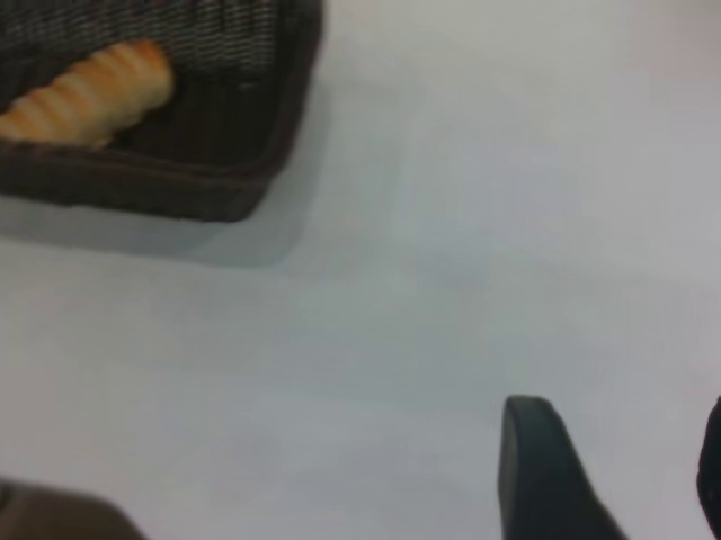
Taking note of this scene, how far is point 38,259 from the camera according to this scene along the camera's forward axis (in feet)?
1.606

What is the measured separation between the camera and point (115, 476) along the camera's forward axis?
41.5cm

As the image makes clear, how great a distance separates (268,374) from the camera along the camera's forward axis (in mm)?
451

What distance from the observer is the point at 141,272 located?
0.487 metres

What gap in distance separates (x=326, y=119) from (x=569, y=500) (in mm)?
504

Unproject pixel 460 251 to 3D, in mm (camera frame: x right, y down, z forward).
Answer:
(78, -18, 505)

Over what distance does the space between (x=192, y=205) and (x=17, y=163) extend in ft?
0.351

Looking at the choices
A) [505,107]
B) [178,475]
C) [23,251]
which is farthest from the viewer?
[505,107]

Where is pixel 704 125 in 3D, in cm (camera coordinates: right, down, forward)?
(29.2, -12.6, 57.7)

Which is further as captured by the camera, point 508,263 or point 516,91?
point 516,91

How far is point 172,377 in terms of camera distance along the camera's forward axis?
0.448m

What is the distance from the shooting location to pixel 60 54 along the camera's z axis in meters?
0.580

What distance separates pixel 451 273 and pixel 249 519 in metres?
0.215

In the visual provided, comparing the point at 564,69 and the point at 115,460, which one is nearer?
the point at 115,460

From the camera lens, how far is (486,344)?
0.467 m

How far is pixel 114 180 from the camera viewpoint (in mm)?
430

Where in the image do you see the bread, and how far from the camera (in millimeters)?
(90, 92), 488 millimeters

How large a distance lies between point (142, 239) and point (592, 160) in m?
0.355
